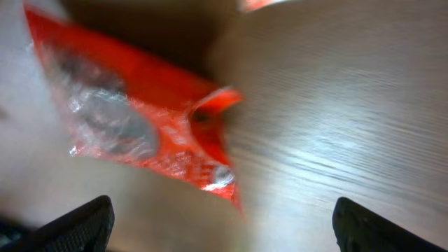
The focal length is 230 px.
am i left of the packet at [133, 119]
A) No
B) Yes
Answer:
A
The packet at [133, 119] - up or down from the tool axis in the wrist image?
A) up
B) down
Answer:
A
